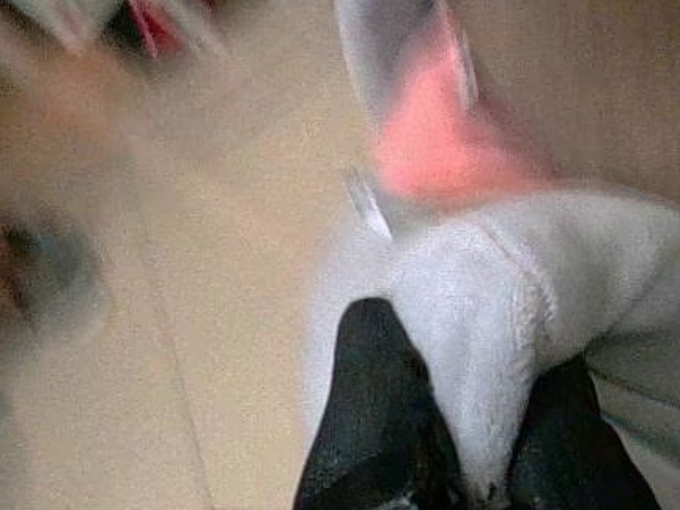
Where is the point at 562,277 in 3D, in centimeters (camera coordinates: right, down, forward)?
(2.4, 0.3, 6.8)

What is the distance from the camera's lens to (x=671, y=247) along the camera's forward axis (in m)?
0.09

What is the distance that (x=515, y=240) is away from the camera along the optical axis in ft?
0.23

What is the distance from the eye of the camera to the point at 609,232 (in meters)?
0.08

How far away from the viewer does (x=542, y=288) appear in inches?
2.56

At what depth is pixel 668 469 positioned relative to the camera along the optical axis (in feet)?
0.30

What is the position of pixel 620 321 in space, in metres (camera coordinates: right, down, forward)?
(0.039, 0.009, 0.086)

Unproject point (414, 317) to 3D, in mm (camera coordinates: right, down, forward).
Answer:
(9, 7, 72)

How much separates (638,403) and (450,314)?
0.155 feet

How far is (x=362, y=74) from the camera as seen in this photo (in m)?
0.55

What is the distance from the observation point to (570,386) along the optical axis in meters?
0.06

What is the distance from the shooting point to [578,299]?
69 millimetres

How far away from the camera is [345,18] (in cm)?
51.2
